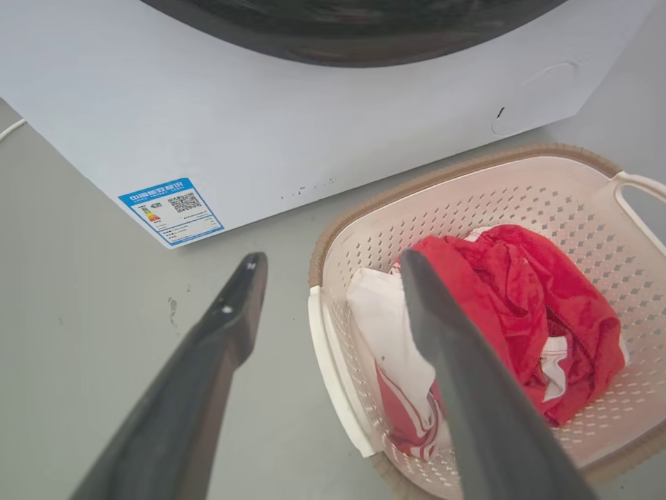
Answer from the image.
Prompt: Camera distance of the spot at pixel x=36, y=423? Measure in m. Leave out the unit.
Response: 0.404

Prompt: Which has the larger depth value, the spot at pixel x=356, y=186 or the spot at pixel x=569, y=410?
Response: spot at pixel x=356, y=186

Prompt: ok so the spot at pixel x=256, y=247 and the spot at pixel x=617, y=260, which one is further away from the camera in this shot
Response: spot at pixel x=256, y=247

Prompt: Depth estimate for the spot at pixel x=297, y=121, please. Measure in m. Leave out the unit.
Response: 0.336

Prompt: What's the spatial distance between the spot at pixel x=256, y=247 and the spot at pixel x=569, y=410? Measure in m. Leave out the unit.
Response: 0.390

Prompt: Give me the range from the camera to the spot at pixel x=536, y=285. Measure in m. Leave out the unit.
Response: 0.349

